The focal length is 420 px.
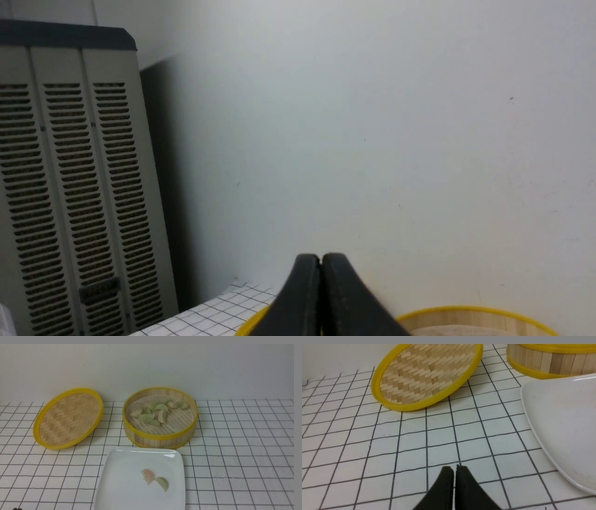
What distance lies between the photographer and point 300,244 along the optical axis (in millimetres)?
764

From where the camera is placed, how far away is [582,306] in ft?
1.489

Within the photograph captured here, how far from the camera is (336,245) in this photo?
69.9 centimetres

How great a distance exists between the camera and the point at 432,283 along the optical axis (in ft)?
1.908

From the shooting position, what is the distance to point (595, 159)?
42.3cm
